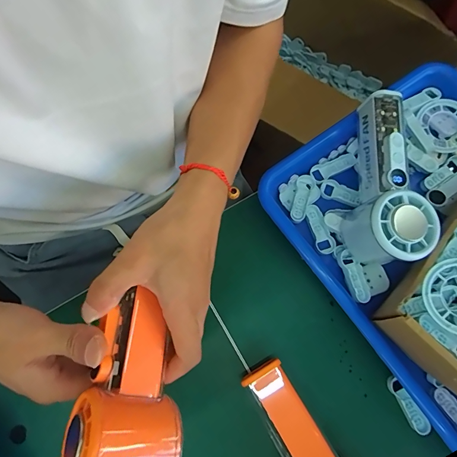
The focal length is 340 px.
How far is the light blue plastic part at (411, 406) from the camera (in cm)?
29.9
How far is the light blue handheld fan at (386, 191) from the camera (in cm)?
30.6
